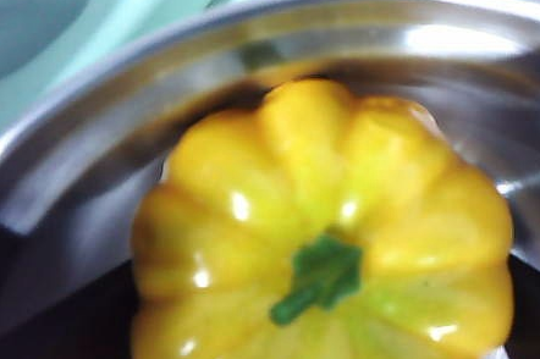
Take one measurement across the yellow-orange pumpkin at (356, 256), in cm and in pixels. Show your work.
Physical size ≈ 6.3 cm
Endpoints: (134, 256), (506, 256)
Apparent size = 506 - 134 = 372 px
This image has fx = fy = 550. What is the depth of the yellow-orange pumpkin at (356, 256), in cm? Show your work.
Distance from the camera = focal length · physical size / apparent size = 550 · 6.3 / 372 = 9.3 cm
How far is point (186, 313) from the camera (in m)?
0.087
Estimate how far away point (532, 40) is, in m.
0.091
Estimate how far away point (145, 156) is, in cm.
10.4
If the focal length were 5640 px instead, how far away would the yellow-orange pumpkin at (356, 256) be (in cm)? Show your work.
Distance from the camera = focal length · physical size / apparent size = 5640 · 6.3 / 372 = 95.5 cm
